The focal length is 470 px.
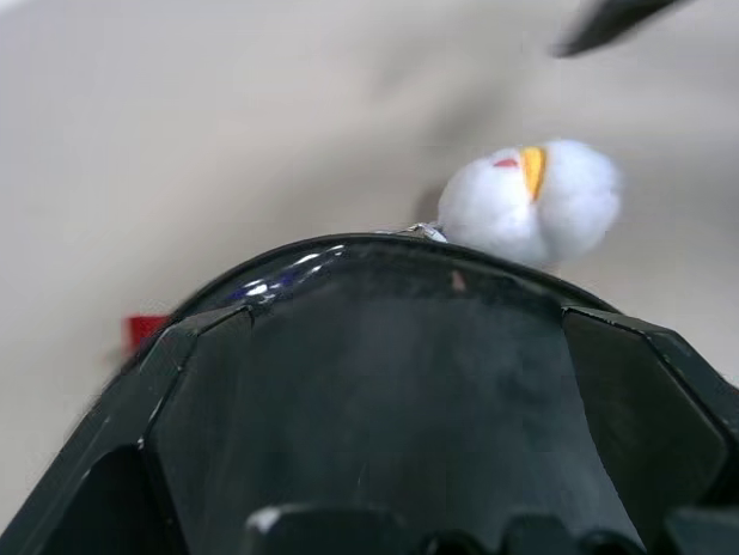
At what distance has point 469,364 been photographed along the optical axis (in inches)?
7.53

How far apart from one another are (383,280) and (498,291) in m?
0.051

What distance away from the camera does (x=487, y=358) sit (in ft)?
0.632

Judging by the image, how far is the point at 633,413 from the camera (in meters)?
0.075

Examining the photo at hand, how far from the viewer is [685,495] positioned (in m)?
0.064

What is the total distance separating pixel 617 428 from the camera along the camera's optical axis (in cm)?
8.0

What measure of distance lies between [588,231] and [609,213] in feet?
0.046

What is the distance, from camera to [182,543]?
0.065m

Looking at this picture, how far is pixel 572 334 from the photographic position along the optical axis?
0.333ft

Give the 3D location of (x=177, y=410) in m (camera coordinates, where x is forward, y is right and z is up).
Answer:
(0.064, -0.026, -0.018)

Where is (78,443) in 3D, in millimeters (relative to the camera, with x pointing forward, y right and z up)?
(60, -38, -21)

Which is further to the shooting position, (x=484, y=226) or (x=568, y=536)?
(x=484, y=226)

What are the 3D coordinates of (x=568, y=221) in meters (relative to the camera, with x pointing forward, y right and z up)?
(0.197, 0.084, 0.023)

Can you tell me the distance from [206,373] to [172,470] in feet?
0.054

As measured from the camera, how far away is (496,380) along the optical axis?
0.610ft

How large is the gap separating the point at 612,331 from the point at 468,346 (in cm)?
11.2

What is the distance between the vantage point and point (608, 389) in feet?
0.275

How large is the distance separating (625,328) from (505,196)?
0.126 m

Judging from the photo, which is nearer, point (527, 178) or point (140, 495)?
point (140, 495)
